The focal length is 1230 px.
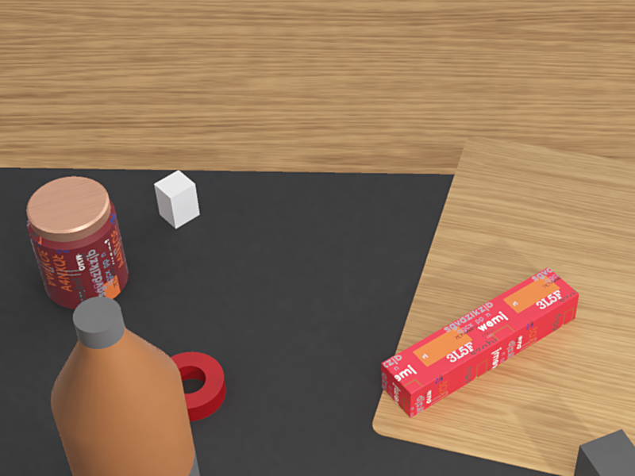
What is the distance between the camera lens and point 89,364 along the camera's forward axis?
2.560 ft

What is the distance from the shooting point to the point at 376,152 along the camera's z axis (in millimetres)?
2563

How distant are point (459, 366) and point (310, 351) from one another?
0.15 meters

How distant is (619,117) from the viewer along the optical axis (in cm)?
261.3

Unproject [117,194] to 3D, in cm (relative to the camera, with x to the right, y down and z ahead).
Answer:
(-21.2, -4.6, 130.4)

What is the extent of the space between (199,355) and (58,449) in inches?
5.89

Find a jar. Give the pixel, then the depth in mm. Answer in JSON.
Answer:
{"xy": [76, 241], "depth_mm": 1126}

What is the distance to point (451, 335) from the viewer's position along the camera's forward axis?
110.2 cm

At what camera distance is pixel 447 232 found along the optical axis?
1.25 metres

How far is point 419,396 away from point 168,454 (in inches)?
12.04

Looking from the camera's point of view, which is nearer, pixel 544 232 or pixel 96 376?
pixel 96 376

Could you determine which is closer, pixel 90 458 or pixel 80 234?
pixel 90 458

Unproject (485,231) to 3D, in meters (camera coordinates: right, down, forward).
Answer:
(0.170, -0.007, 1.243)

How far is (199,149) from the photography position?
2.59 meters

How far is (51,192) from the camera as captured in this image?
3.775 ft

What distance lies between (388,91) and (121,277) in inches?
62.68

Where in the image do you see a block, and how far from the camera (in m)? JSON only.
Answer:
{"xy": [177, 199], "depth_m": 1.242}

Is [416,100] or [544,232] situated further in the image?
[416,100]

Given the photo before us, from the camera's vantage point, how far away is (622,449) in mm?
999
